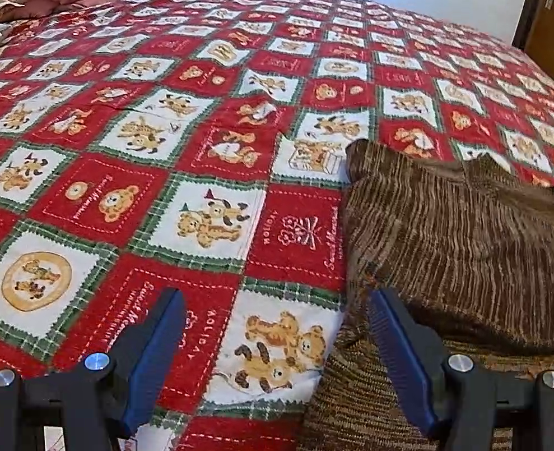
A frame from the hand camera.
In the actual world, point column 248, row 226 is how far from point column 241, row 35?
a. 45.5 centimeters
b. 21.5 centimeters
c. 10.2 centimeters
a. 45.5 centimeters
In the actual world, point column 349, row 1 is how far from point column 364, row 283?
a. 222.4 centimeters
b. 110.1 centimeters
b. 110.1 centimeters
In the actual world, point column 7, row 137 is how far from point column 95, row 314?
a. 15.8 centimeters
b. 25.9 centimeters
b. 25.9 centimeters
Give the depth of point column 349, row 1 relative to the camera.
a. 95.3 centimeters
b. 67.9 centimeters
a. 95.3 centimeters
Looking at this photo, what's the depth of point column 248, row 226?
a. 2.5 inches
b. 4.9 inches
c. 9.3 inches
c. 9.3 inches
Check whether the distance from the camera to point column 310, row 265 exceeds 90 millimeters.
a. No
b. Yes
b. Yes
